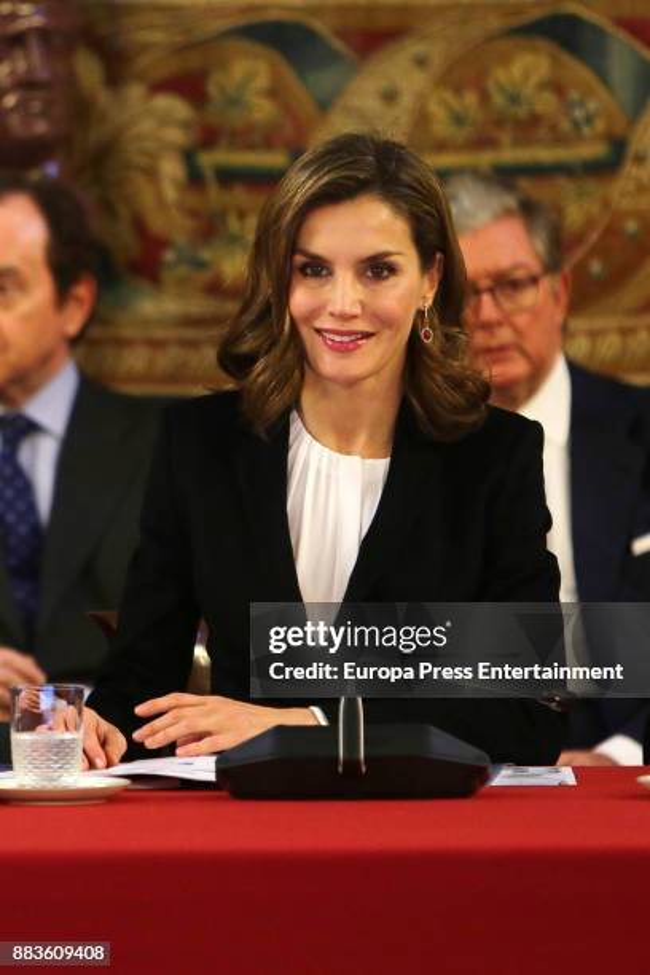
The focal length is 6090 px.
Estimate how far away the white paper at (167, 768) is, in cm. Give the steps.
Edges: (105, 771), (216, 771)
True size ≈ 8.2 cm
Size in the image = 216 - 105 = 111 px
Depth = focal length * true size / size in the image = 6090 * 8.2 / 111 = 449.9 cm
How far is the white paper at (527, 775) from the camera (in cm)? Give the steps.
Edges: (491, 776), (575, 776)
True size ≈ 6.3 cm
Size in the image = 575 - 491 = 84 px
Depth = focal length * true size / size in the image = 6090 * 6.3 / 84 = 456.8 cm
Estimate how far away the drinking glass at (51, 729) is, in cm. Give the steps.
Edges: (46, 684), (46, 785)
True size ≈ 7.5 cm
Size in the image = 785 - 684 = 101 px
Depth = focal length * true size / size in the image = 6090 * 7.5 / 101 = 452.2 cm
